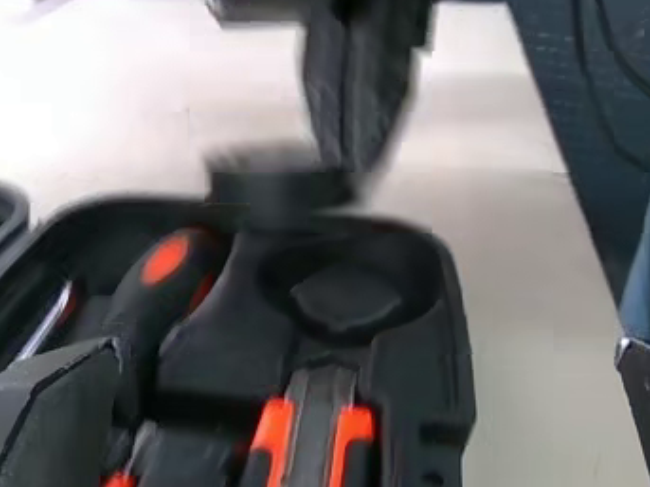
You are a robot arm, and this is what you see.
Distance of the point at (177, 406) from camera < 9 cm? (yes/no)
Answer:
no
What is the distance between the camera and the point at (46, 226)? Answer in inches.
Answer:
The depth is 10.0 in.
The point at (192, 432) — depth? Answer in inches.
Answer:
Depth: 7.0 in.
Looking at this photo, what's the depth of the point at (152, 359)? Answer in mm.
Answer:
It's 206 mm away.
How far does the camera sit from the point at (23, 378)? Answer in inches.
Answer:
The camera is 3.1 in from the point at (23, 378).
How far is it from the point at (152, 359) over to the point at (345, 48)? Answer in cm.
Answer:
Straight line: 11.0 cm.
